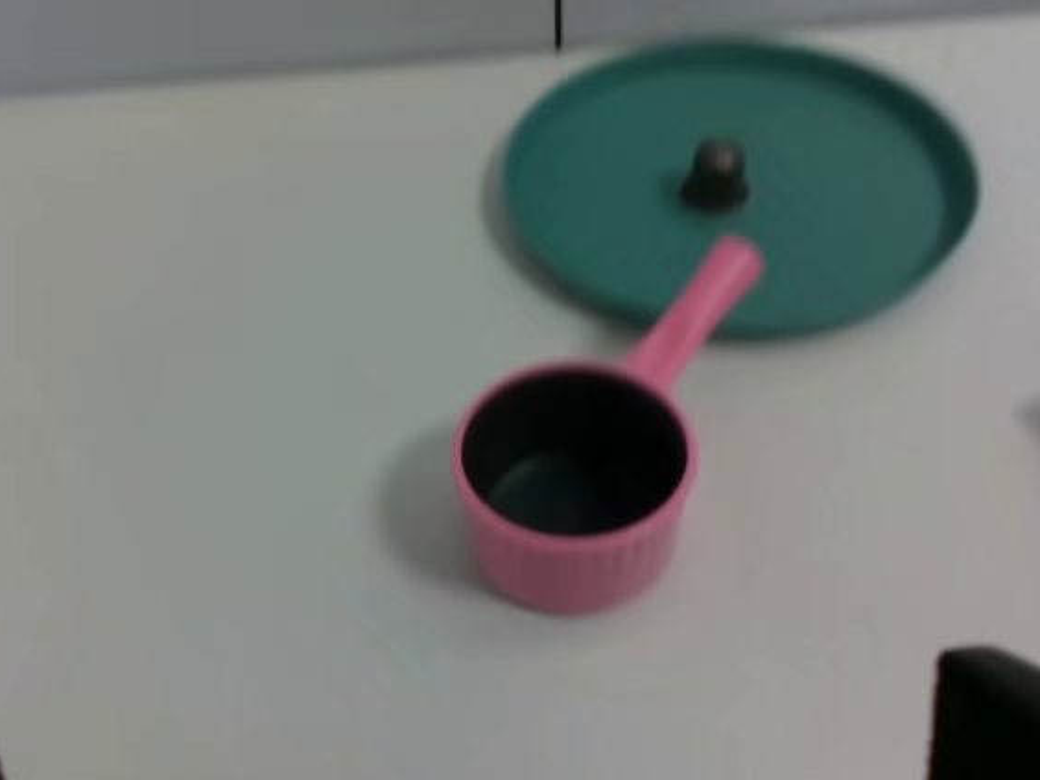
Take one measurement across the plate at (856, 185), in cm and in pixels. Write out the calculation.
True size ≈ 23.6 cm
Opposite edges: (500, 189), (976, 189)
Apparent size = 976 - 500 = 476 px
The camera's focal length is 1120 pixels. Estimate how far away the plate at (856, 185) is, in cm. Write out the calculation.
Distance = focal length * true size / apparent size = 1120 * 23.6 / 476 = 55.5 cm
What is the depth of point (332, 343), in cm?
54.4
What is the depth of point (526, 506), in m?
0.459
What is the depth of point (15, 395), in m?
0.533
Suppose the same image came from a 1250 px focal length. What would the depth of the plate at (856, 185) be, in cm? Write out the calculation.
Distance = focal length * true size / apparent size = 1250 * 23.6 / 476 = 62.0 cm
